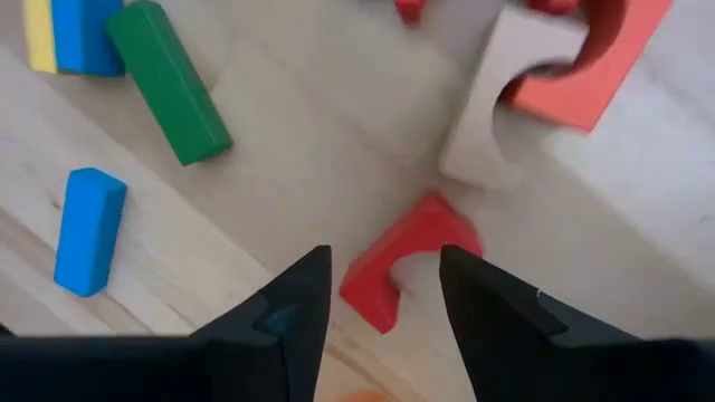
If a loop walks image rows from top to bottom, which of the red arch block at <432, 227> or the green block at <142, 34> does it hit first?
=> The green block
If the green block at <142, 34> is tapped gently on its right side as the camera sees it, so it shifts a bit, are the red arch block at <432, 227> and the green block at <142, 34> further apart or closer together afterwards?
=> Further apart
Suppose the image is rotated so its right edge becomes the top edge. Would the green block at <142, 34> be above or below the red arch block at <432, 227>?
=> Below
